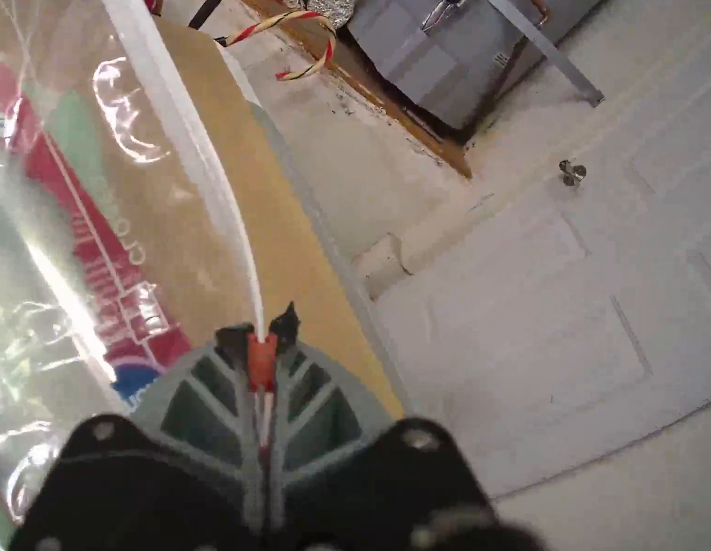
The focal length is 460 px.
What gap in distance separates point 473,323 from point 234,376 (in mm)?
1402

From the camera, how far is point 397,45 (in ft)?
4.567

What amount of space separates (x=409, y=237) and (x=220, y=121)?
149.0 cm

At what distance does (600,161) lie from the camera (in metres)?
1.333

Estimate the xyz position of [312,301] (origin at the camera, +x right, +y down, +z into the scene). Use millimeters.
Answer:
(-31, 22, 354)

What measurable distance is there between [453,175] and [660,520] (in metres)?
1.207

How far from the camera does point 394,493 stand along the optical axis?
0.067 meters

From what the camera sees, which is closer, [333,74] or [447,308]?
[333,74]

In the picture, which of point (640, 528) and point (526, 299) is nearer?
point (640, 528)

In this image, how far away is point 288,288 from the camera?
0.339 m

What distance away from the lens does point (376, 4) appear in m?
1.461

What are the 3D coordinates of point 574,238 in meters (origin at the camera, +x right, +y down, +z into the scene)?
(0.608, -0.097, 1.296)

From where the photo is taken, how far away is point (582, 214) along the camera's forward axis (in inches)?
51.45

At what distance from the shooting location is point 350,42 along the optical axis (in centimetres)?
159.3

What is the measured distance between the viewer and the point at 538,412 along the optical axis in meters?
1.128

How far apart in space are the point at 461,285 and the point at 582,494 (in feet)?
2.448

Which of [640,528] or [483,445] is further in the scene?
[483,445]

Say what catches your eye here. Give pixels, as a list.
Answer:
- zipper [159, 69]
